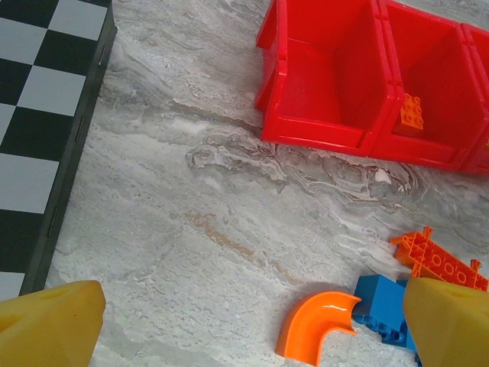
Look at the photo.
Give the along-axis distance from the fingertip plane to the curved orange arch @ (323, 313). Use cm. About 12.1 centimetres.
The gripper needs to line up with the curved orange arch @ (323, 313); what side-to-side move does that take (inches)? Around 2.5 inches right.
